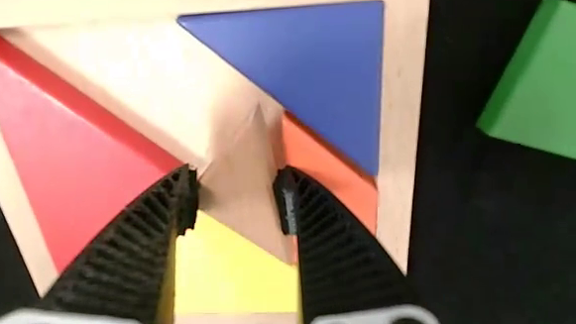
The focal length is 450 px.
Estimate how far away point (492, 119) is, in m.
0.119
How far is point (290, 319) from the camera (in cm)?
16.0
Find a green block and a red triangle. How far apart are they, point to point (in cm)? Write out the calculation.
Green block: pixel (534, 89), depth ≈ 11.1 cm
Red triangle: pixel (58, 158), depth ≈ 13.0 cm
Difference across the image ≈ 12.9 cm
Depth difference = 13.0 − 11.1 = 1.9 cm
Distance = √(difference across the image² + depth difference²) = √(12.9² + 1.9²) = 13.0 cm
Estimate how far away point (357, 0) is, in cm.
10.8
